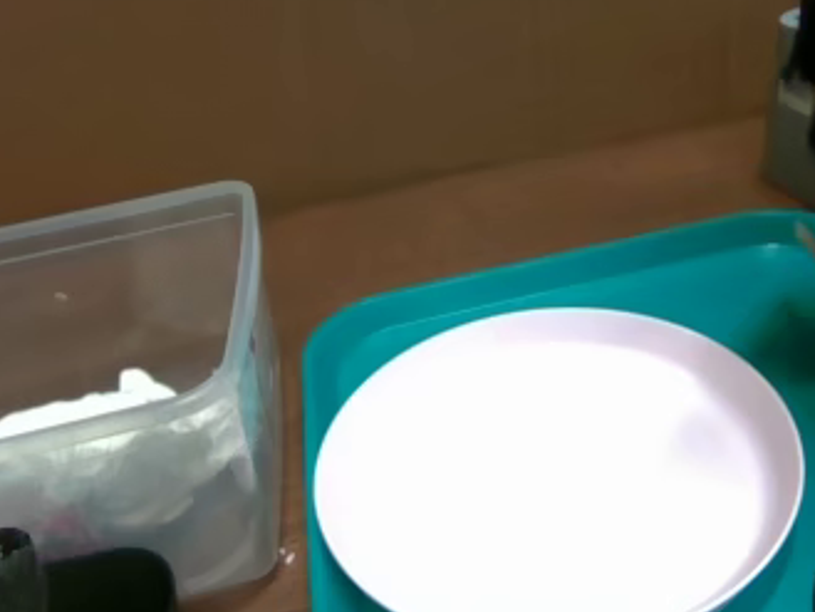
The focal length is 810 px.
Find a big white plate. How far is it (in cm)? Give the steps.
Location: (561, 464)
Edge pixels: (315, 485), (801, 485)
Apparent size = 801 − 315 = 486 px
Real size ≈ 18.0 cm
Distance from the camera = focal length × real size ÷ apparent size = 810 × 18.0 ÷ 486 = 30.0 cm
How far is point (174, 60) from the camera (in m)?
0.557
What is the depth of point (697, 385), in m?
0.348
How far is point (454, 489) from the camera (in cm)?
32.8
